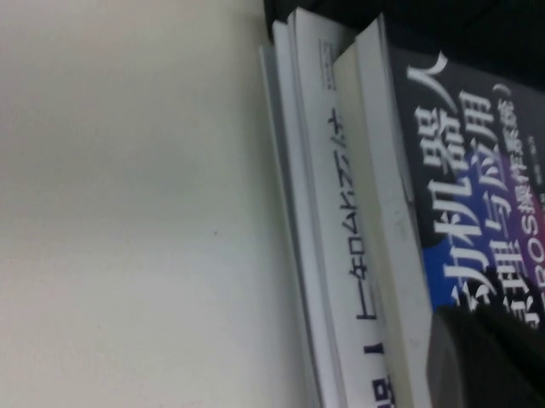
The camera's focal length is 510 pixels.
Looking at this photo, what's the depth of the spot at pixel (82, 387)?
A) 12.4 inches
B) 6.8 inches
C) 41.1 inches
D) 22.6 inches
B) 6.8 inches
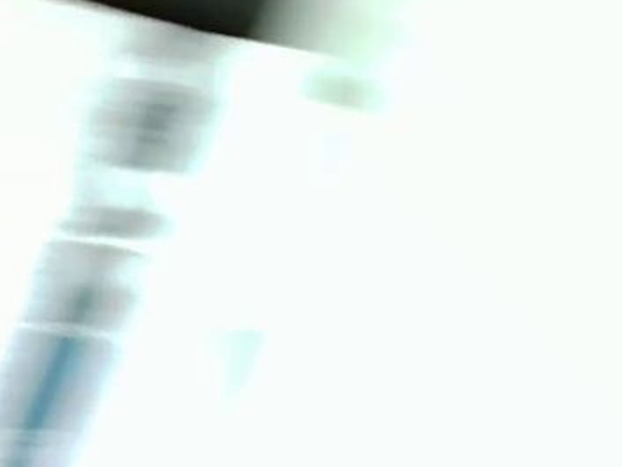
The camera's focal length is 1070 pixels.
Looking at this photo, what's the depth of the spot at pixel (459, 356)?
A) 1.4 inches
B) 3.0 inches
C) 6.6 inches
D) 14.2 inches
D) 14.2 inches
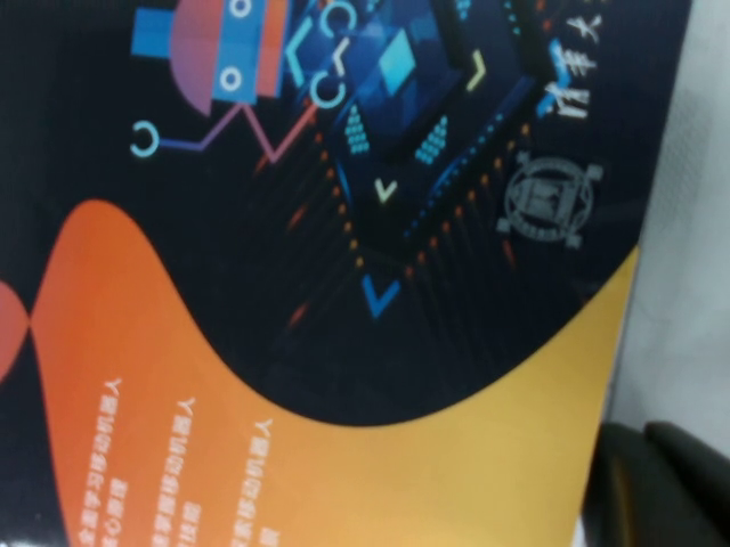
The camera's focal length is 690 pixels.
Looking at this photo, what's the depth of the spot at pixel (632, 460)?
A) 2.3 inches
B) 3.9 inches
B) 3.9 inches
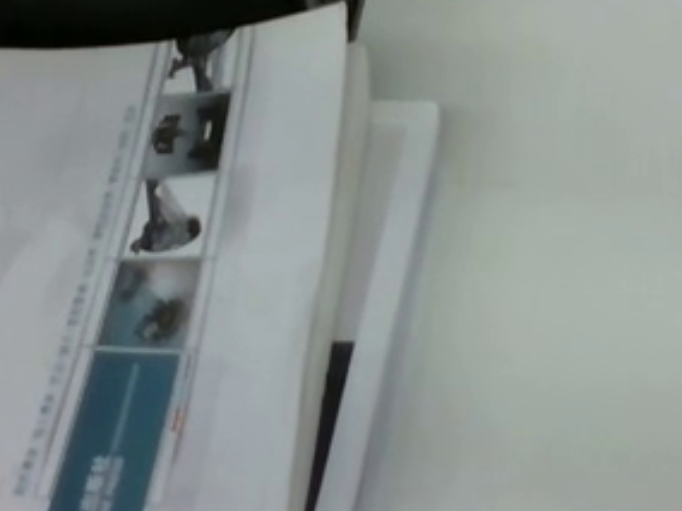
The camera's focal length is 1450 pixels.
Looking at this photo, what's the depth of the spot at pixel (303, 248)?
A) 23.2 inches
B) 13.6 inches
B) 13.6 inches
